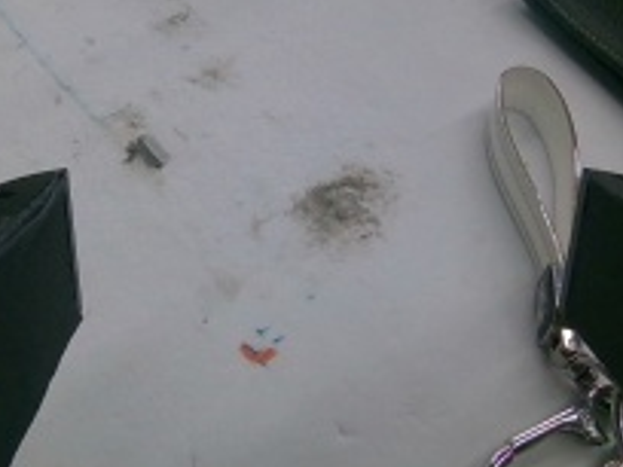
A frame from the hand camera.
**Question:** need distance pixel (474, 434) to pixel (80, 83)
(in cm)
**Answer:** about 17.4 cm

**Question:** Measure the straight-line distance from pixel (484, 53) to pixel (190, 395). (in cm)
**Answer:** about 16.1 cm

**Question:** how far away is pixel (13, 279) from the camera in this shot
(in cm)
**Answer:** about 8.0 cm

